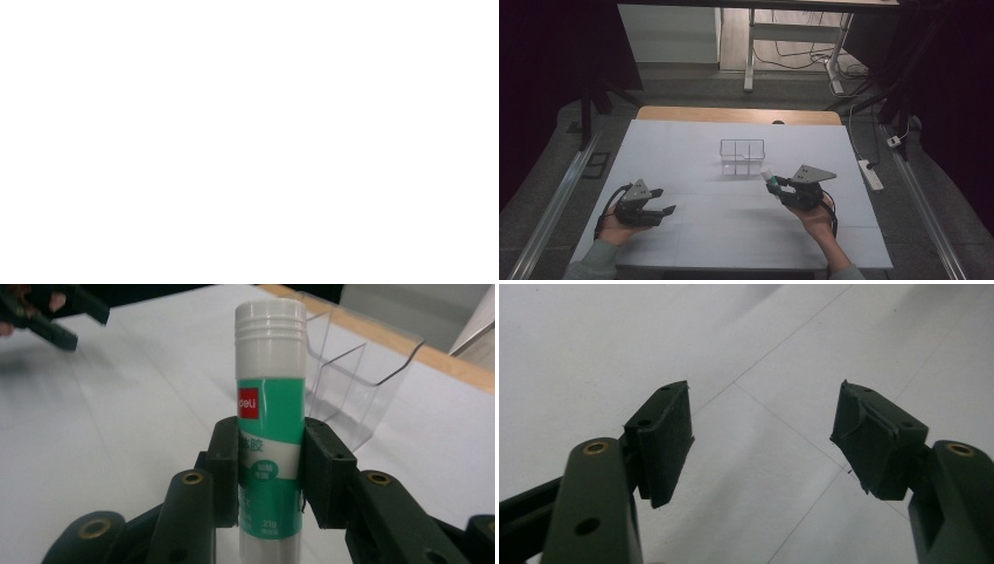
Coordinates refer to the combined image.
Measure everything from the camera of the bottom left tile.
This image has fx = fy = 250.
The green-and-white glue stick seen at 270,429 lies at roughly 8.8 cm from the camera.
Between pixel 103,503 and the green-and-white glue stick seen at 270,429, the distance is 17.9 cm.
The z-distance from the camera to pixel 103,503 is 20.2 cm.
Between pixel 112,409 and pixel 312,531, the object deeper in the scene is pixel 112,409.
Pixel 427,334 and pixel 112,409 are 179.2 cm apart.
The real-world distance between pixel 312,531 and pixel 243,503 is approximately 11.5 cm.
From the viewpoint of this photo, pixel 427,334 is 149.0 cm away.
